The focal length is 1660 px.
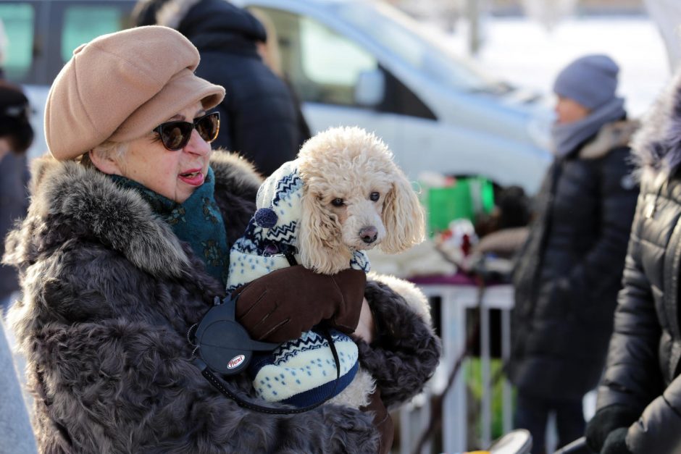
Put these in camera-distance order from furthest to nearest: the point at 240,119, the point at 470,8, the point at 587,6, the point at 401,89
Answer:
the point at 587,6
the point at 470,8
the point at 401,89
the point at 240,119

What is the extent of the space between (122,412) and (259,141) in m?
3.23

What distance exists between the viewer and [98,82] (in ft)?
11.8

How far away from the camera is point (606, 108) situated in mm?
7504

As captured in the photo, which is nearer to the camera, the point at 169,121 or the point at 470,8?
the point at 169,121

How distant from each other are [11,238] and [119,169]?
301 mm

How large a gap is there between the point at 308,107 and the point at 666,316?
9.06 m

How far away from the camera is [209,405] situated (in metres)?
3.31

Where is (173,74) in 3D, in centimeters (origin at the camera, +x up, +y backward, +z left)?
(34, -373, 38)

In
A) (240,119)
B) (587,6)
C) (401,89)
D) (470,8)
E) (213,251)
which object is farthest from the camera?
(587,6)

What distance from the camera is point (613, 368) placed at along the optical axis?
191 inches

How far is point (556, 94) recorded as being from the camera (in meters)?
7.79

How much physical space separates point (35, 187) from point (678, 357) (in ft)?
5.75

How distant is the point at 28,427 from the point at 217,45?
3950mm

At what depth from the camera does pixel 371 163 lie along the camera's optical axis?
3.62 m

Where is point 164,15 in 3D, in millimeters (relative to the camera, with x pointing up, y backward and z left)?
(845, -6625, 705)

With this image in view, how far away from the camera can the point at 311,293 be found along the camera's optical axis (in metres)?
3.58

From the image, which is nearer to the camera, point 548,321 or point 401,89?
point 548,321

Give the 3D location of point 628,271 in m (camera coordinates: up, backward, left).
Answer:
(-0.13, -4.92, -0.85)

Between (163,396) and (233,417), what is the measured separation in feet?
0.49

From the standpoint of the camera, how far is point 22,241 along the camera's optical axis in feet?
12.0

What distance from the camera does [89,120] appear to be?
3.61 m

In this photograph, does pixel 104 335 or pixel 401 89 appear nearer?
pixel 104 335
